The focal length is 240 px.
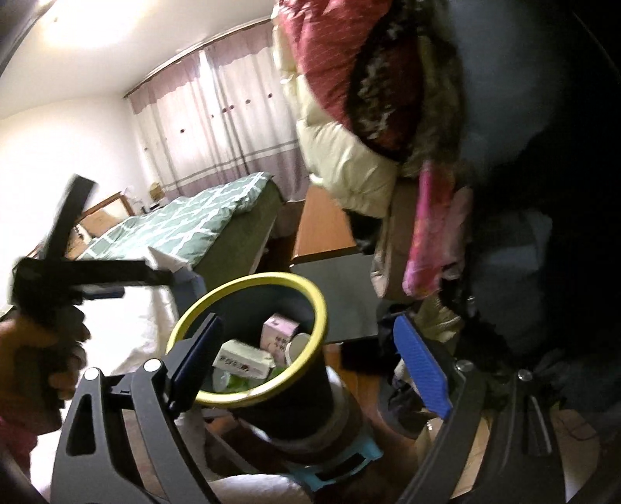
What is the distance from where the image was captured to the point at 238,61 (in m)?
2.19

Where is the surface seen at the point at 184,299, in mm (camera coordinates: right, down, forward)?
(-364, 133, 629)

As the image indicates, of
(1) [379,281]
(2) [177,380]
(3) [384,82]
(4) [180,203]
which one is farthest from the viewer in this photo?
(4) [180,203]

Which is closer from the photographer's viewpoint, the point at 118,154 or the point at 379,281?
the point at 379,281

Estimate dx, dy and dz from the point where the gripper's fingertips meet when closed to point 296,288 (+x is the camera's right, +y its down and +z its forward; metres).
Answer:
(-0.018, 0.015, 0.226)

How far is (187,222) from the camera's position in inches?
53.18

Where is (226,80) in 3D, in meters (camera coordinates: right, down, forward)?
(-1.046, -2.220, 2.322)

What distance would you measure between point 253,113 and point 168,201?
1776 mm

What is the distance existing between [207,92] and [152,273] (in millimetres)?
3284

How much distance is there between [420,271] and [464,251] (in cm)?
5.3

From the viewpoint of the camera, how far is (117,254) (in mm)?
1375

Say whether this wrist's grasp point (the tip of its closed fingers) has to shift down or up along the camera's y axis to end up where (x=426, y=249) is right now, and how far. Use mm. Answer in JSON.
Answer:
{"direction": "up", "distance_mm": 41}

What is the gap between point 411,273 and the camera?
0.787 feet

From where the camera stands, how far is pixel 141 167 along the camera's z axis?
112.91 inches

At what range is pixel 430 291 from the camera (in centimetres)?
24.3

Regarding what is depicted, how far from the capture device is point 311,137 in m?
0.30

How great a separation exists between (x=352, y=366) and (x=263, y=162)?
267.3 centimetres

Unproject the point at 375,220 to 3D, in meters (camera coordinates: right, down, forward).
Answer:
(0.121, -0.061, 0.413)

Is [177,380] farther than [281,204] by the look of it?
No

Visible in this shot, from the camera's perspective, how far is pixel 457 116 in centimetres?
14.2

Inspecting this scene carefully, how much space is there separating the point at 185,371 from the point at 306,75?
0.828ft

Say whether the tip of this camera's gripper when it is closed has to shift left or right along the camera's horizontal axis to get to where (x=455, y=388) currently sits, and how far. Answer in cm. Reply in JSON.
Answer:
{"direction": "right", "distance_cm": 5.0}

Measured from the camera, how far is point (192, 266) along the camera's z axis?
863 mm

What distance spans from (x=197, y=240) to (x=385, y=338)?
866mm

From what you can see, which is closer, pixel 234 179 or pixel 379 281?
pixel 379 281

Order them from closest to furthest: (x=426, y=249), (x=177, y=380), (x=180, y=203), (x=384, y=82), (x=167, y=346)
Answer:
(x=177, y=380)
(x=384, y=82)
(x=426, y=249)
(x=167, y=346)
(x=180, y=203)

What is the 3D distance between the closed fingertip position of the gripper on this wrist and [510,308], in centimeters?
16.7
